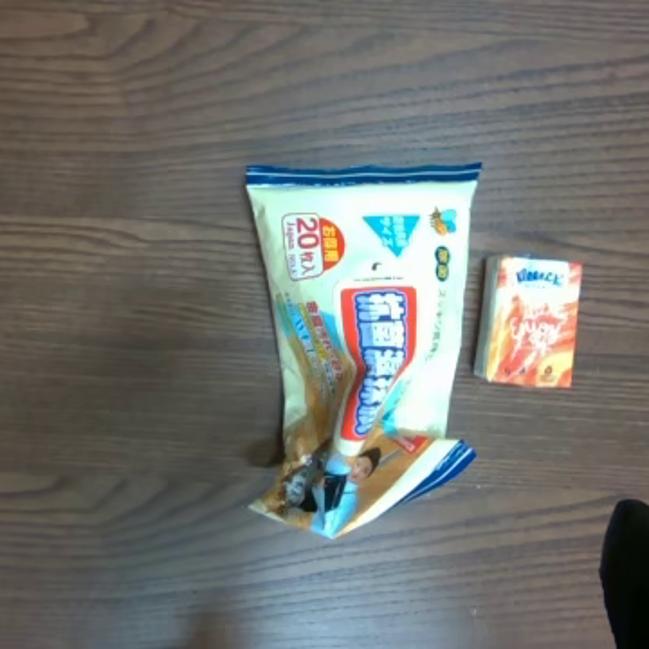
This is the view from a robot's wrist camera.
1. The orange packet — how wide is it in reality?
approx. 2.1 inches
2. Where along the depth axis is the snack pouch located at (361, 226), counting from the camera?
approx. 12.9 inches
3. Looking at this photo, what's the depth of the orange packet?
approx. 13.4 inches
